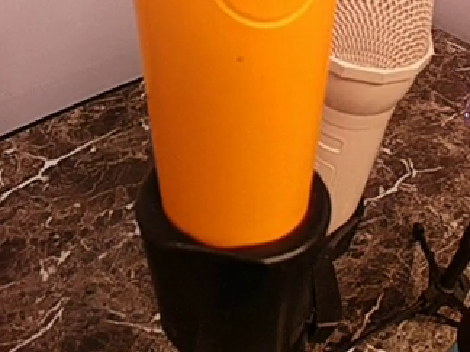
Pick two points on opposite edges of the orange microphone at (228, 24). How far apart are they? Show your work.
True size ≈ 3.0 cm
Opposite edges: (139, 24), (331, 24)
Apparent size = 331 - 139 = 192 px
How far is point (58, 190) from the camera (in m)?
0.568
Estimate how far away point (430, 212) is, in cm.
53.6
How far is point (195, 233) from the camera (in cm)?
9.6
